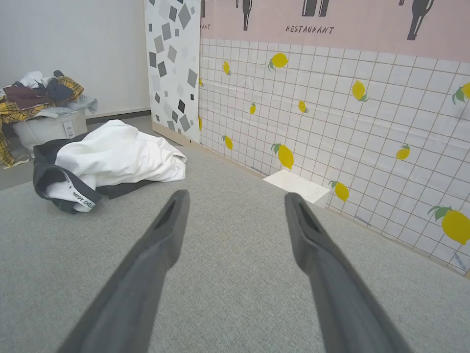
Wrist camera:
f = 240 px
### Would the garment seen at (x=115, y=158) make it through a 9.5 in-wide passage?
Yes

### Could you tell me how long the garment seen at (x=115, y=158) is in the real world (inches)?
I'd say 9.8 in.

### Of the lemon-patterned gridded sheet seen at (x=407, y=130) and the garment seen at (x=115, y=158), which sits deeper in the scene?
The lemon-patterned gridded sheet is further.

